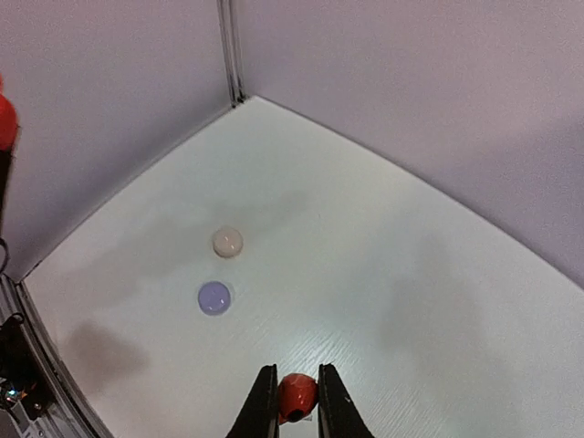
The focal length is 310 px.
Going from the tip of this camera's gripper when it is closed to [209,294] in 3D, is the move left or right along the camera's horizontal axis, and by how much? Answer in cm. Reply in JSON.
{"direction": "left", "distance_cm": 12.9}

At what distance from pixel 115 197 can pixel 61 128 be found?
0.184 m

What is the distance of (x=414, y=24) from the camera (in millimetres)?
390

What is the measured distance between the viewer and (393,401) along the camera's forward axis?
362 millimetres

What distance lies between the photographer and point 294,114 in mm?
710

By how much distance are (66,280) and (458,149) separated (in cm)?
75.4

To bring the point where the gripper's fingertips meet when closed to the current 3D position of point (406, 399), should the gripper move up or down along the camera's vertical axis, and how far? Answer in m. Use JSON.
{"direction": "down", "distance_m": 0.198}

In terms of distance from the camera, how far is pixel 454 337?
410mm

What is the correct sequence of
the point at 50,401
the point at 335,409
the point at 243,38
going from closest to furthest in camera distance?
the point at 335,409
the point at 50,401
the point at 243,38

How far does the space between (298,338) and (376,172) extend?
0.357 meters

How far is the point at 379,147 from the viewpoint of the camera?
62.4 centimetres

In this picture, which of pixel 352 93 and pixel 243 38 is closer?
pixel 352 93

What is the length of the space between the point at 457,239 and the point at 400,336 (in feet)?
0.709

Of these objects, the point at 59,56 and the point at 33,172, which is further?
the point at 33,172

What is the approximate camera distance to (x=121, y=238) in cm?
51.5

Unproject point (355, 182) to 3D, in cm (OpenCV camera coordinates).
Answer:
(11.8, -6.7, 58.5)

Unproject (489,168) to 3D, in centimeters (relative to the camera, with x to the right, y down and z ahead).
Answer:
(34.7, -8.8, 47.3)

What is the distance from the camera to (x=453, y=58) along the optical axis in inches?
15.31

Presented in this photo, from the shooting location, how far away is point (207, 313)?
439 mm

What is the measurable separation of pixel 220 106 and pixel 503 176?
0.700 meters

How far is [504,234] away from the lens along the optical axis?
515 mm

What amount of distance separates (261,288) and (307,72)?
0.444 meters

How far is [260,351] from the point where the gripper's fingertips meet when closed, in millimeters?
346

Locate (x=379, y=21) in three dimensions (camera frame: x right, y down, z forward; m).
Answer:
(0.139, -0.319, 0.424)

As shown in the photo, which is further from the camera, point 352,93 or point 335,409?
point 352,93

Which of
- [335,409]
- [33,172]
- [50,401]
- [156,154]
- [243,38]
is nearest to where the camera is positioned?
[335,409]

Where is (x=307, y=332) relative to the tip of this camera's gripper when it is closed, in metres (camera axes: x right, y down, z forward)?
(0.018, 0.111, 0.331)
